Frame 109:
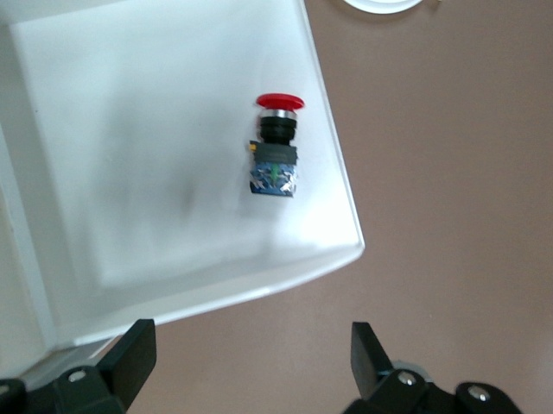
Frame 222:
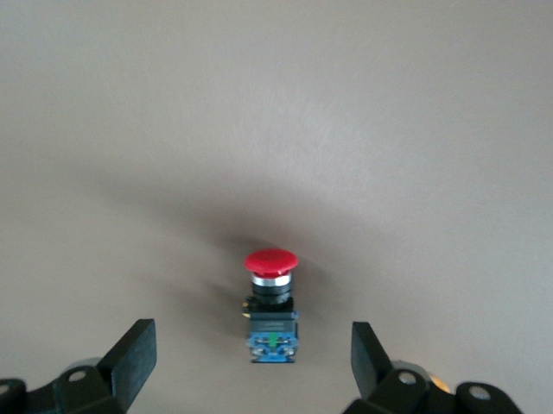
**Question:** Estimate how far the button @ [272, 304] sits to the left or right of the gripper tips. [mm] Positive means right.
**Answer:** 7

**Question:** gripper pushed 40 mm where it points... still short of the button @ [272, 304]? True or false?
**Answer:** True

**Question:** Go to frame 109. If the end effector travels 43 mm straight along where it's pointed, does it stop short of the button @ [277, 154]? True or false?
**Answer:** True

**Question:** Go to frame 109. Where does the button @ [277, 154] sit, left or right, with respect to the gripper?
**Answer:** right

